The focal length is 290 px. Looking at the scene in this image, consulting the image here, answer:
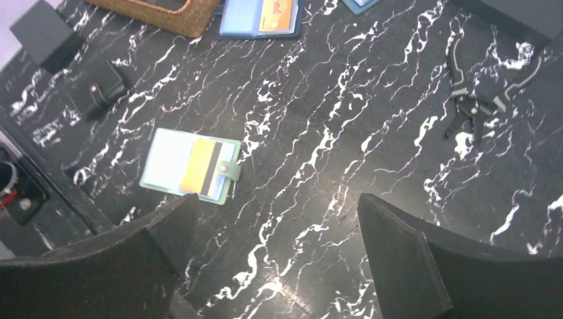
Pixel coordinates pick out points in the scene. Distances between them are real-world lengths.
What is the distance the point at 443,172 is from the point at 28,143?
742mm

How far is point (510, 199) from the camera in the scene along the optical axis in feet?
1.187

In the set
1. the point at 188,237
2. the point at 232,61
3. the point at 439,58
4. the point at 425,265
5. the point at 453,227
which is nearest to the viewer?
the point at 425,265

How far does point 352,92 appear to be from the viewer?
1.465ft

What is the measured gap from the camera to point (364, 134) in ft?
1.393

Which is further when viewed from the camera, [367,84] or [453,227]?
[367,84]

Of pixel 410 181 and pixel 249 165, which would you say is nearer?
pixel 410 181

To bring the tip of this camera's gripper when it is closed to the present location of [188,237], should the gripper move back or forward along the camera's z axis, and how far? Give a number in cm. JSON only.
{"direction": "back", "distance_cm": 1.9}

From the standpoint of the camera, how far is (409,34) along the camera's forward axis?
45.2 centimetres

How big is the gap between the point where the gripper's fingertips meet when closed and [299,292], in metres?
0.284

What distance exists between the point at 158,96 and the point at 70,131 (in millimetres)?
192

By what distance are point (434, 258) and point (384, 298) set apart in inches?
1.82

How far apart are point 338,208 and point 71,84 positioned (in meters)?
0.585

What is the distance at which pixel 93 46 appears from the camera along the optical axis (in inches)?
23.49

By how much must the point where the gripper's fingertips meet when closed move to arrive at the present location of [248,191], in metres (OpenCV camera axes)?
(-0.049, 0.025, 0.289)

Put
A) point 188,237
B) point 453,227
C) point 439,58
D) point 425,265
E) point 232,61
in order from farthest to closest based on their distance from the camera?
point 232,61, point 439,58, point 453,227, point 188,237, point 425,265

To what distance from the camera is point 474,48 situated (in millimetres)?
424

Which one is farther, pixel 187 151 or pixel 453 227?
pixel 187 151

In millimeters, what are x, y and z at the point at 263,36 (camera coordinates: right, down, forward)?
(-33, -221, 505)

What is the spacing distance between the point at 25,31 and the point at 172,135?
1.499 feet

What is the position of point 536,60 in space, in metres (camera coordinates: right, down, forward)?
(0.355, -0.142, 0.398)

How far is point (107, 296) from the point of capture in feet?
0.231

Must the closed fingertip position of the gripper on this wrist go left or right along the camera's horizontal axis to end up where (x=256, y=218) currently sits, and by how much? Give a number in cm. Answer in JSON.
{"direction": "left", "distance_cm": 3.6}

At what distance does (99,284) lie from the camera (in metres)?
0.067

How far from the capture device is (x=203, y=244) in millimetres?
431

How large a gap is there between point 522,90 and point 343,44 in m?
0.262

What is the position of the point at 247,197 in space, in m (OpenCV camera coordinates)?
(-0.052, 0.052, 0.437)
